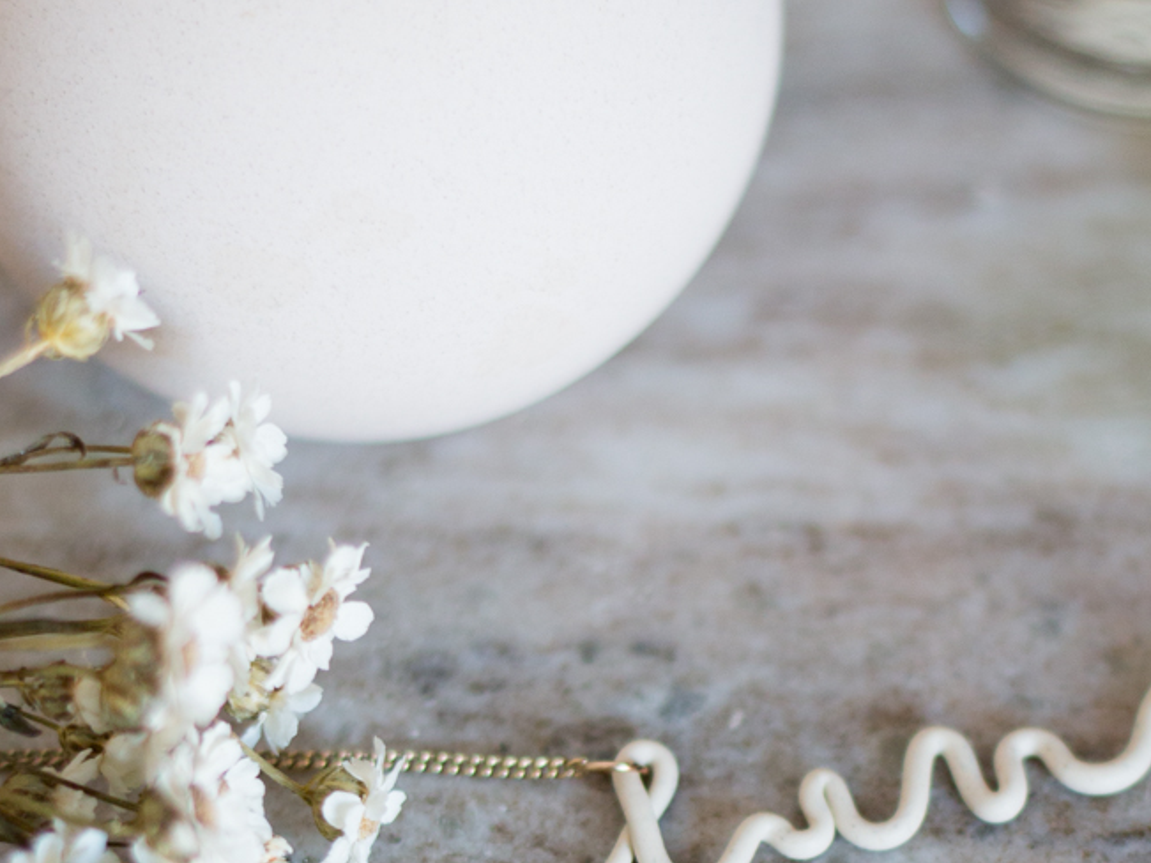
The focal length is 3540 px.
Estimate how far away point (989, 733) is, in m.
0.32
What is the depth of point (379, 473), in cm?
33.7
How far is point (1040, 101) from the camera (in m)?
0.37
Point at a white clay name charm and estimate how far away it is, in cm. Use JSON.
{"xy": [939, 743], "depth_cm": 31.6}
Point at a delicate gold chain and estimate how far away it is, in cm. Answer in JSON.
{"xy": [449, 763], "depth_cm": 31.7}
